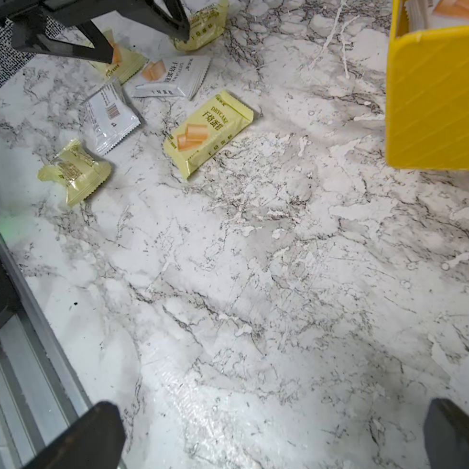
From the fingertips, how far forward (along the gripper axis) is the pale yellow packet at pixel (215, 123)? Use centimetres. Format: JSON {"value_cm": 25.5}
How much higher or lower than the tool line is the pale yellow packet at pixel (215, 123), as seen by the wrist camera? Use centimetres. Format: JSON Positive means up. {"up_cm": 4.4}
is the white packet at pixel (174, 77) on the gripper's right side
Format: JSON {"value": false}
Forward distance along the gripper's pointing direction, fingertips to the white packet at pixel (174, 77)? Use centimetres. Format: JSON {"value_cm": 35.2}
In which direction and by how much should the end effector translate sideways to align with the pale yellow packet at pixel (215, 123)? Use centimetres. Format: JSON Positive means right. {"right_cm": -5.6}
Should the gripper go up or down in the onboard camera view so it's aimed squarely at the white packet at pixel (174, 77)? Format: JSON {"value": "up"}
